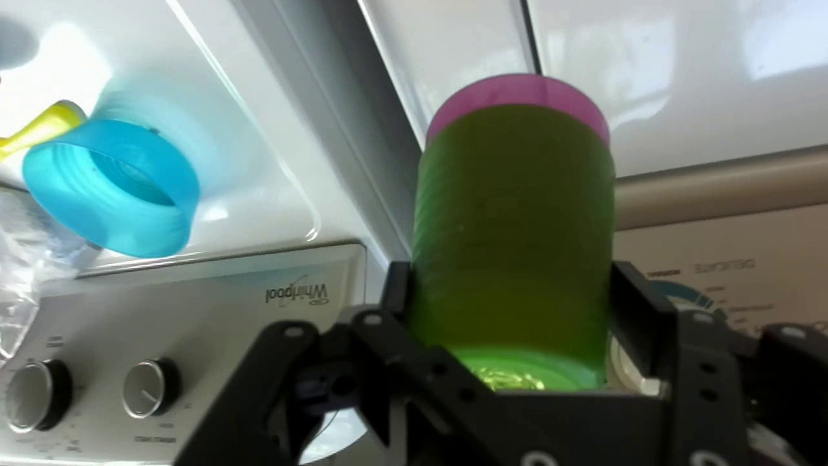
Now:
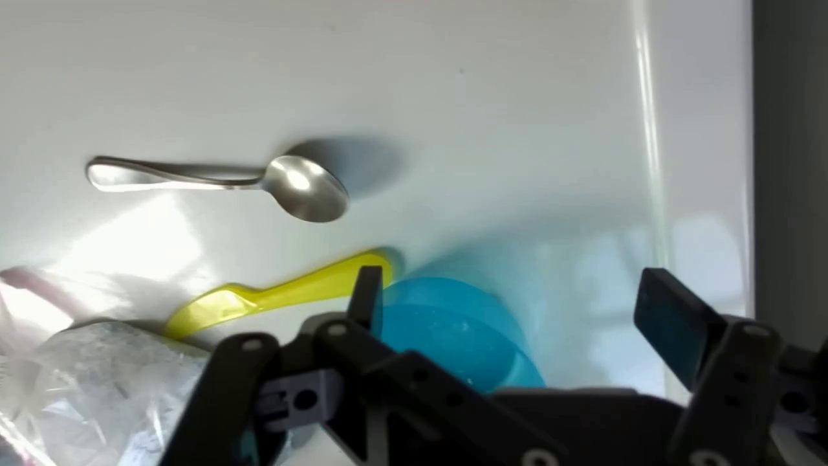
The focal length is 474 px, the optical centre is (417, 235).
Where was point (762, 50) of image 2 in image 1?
out of view
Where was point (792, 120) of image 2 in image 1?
out of view
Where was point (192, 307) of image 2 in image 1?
out of view
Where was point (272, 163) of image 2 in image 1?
out of view
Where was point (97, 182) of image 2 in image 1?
out of view
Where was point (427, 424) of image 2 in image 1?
on the gripper
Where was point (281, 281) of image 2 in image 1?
[7, 128]
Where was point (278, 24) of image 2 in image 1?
out of view
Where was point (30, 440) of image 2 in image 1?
out of view
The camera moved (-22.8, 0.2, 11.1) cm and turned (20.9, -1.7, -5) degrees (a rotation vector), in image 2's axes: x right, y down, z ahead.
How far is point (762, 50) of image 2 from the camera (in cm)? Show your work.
Match in image 1: out of view, so can't triangulate
Estimated depth ≈ 18.4 cm
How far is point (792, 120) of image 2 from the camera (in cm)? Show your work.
Match in image 1: out of view, so can't triangulate
Estimated depth ≈ 19.3 cm
